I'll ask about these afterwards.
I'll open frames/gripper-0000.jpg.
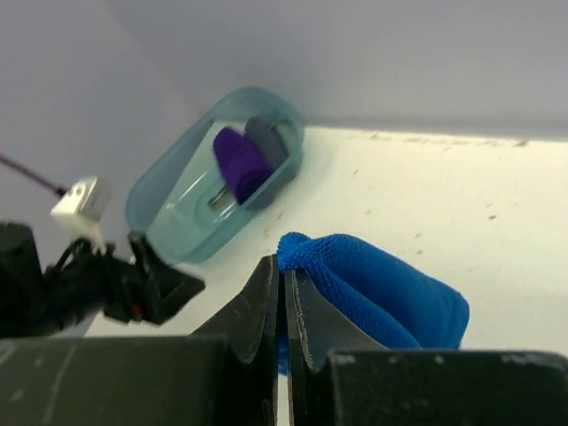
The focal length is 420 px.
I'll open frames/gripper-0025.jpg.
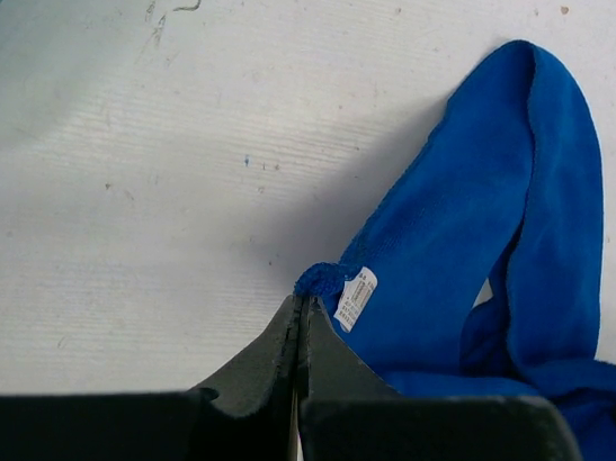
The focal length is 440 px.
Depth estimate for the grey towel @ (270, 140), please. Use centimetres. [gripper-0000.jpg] about 78.7 centimeters
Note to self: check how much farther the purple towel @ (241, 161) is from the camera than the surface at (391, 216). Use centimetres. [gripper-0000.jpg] about 10.0 centimeters
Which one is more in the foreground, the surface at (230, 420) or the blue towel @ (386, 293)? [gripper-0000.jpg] the surface at (230, 420)
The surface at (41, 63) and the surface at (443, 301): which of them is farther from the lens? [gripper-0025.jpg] the surface at (443, 301)
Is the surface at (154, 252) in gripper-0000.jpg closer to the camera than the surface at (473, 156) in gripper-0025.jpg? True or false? false
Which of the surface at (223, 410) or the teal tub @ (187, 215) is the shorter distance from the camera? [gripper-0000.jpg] the surface at (223, 410)
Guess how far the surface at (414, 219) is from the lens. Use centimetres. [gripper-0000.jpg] about 61.8 centimeters
